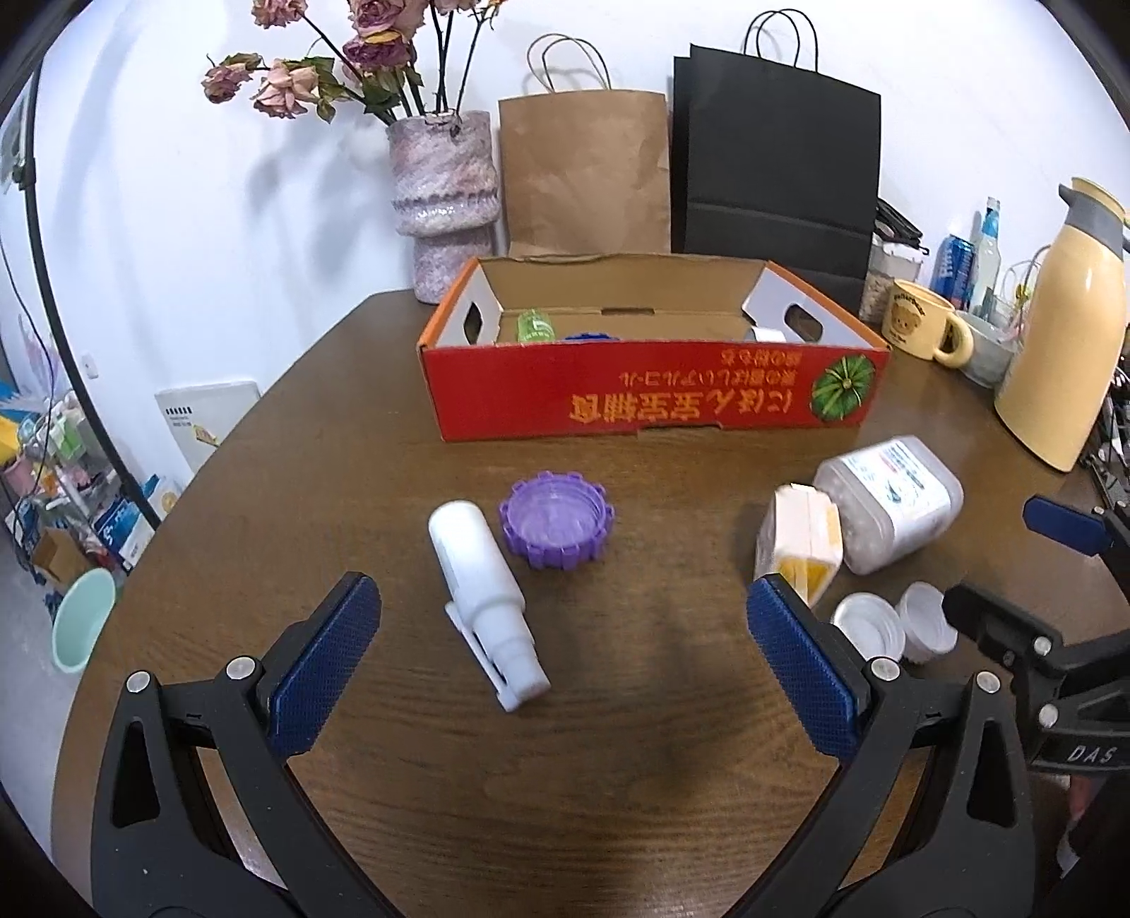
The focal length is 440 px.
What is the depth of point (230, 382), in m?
0.706
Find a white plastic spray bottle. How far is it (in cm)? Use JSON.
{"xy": [484, 590], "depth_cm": 16.5}
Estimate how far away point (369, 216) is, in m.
0.525
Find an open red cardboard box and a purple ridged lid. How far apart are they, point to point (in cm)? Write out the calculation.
Open red cardboard box: pixel (654, 396), depth ~ 26.4 cm
Purple ridged lid: pixel (556, 520), depth ~ 20.6 cm
Offset across the image ~ 8.9 cm
Depth offset = 26.4 - 20.6 = 5.8 cm
Total distance = sqrt(offset across the image**2 + depth offset**2) = sqrt(8.9**2 + 5.8**2) = 10.6 cm
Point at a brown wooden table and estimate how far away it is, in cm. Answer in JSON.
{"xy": [283, 460], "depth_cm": 27.5}
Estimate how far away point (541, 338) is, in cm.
33.5
